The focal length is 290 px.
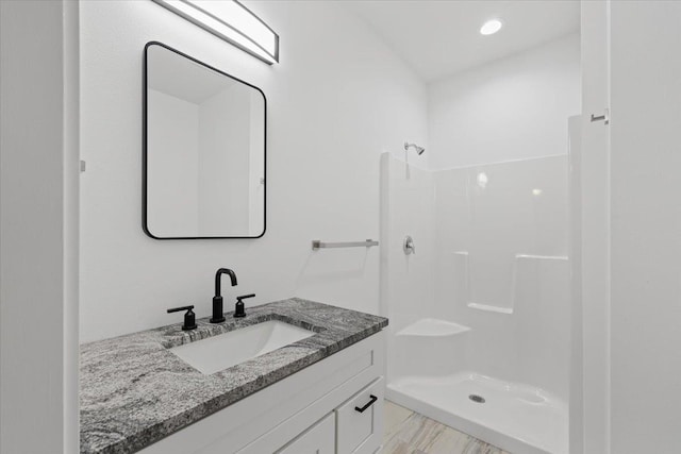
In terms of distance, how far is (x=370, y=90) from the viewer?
6.59ft

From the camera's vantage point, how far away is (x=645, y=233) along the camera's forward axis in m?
0.69

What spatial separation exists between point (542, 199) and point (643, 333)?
5.46 ft

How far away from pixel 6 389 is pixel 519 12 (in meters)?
2.66

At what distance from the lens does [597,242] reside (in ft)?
3.73

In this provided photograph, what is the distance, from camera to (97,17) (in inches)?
33.2

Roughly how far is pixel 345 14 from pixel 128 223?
1.73 m

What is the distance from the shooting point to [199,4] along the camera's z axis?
103 centimetres

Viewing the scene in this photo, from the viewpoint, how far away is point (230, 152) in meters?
1.17

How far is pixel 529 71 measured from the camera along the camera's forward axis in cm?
227

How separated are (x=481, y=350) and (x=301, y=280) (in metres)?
1.67

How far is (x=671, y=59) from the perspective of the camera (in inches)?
25.6

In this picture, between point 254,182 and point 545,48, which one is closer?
point 254,182

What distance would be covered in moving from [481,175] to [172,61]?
2211mm

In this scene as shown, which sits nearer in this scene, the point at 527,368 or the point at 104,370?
the point at 104,370

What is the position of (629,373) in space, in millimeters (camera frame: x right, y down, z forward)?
(721, 367, 723)

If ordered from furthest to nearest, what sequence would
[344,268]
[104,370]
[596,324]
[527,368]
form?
[527,368] > [344,268] > [596,324] > [104,370]

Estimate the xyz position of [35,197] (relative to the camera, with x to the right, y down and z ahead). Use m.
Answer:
(-0.28, -0.03, 0.27)

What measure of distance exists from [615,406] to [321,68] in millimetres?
1805

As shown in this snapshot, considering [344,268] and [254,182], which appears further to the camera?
[344,268]

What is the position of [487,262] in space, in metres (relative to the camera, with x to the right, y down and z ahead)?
(1.19, 0.28, 2.33)

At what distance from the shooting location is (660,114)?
665 mm

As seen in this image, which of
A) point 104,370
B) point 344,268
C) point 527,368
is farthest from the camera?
point 527,368
